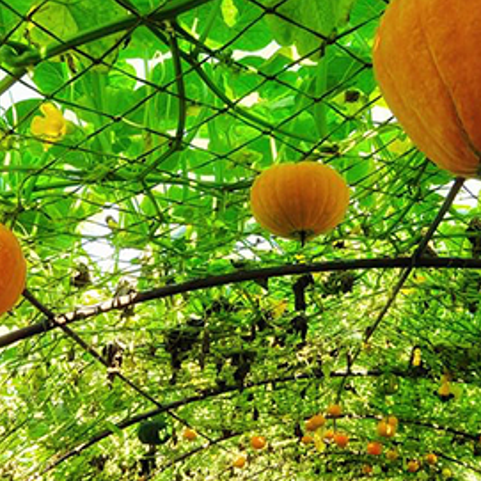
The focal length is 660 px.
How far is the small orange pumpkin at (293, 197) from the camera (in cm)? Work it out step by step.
Opposite edges: (249, 200), (349, 200)
Real span ≈ 22.6 cm
Span in the image = 349 - 249 = 100 px
Depth = focal length * real span / span in the image = 660 * 22.6 / 100 = 149.2 cm
